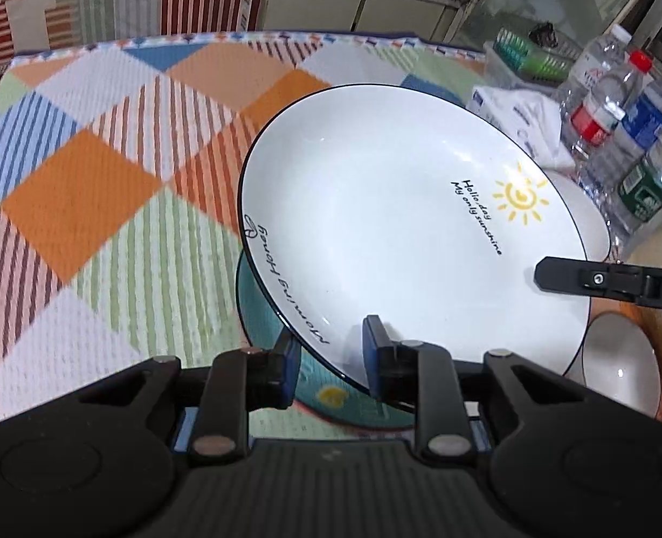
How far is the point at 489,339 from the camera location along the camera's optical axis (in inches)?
7.43

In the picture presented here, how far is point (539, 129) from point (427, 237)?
1.088ft

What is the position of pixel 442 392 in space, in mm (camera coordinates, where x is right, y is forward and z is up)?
(23, 79, -26)

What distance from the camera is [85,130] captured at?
0.341 m

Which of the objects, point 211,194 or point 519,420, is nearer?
point 519,420

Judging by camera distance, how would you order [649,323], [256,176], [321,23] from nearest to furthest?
1. [256,176]
2. [649,323]
3. [321,23]

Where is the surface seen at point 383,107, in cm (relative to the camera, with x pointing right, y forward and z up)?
(3.1, 22.3, 9.5)

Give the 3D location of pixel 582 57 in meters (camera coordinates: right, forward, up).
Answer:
(0.359, 0.427, 0.290)

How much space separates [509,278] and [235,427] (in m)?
0.184

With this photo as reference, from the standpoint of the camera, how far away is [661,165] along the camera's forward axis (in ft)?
1.079

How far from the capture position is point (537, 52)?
45.4cm

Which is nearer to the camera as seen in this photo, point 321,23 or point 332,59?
point 332,59

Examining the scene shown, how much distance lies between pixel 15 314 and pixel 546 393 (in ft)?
1.104

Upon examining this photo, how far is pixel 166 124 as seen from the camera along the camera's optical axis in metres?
0.369

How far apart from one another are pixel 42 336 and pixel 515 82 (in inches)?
25.26

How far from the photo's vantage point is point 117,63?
400 millimetres

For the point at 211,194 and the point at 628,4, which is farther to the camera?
the point at 628,4

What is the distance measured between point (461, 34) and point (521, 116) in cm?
92.6

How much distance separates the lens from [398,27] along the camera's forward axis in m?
1.269

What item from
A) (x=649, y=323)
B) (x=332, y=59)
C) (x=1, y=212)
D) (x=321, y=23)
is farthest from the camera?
(x=321, y=23)

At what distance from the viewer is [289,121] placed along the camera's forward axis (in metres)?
0.191

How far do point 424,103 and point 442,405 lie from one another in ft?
0.680

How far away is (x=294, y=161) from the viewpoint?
19.3 centimetres
